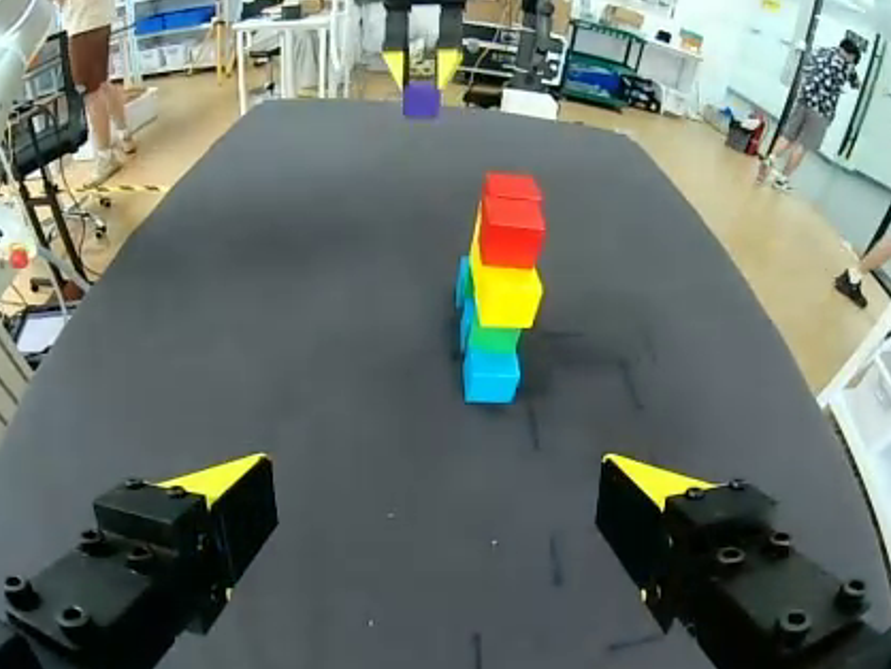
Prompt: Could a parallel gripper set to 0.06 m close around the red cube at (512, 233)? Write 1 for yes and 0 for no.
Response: 1

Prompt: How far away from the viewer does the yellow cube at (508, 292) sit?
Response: ~0.249 m

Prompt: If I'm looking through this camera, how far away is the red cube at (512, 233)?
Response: ~0.241 m

